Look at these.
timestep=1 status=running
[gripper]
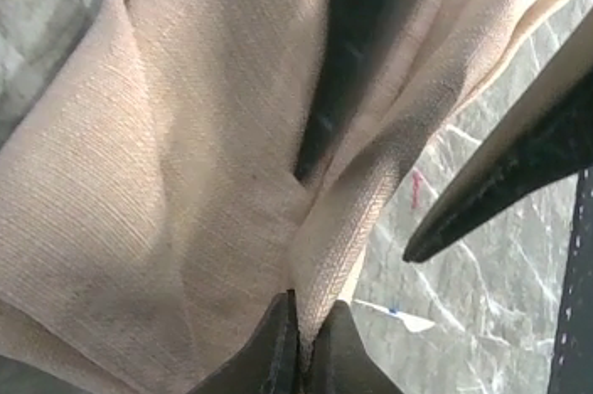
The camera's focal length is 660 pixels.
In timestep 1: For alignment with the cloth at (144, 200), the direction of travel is left.
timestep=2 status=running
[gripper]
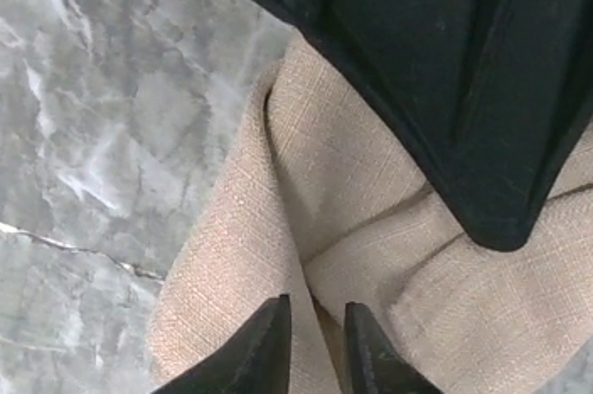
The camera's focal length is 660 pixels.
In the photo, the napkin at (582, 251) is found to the right of the gripper.
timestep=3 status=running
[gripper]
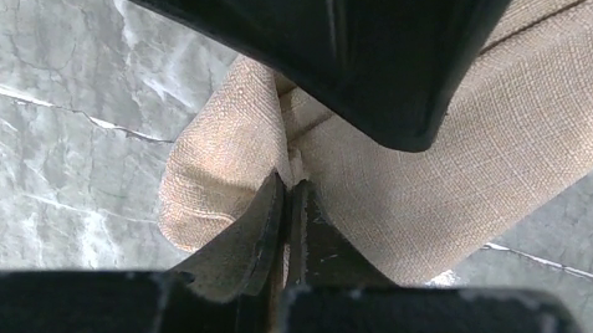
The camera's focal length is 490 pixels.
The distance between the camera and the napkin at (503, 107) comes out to 131 millimetres.
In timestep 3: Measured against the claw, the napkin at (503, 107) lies right.
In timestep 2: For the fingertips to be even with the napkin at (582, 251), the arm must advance 26 millimetres.
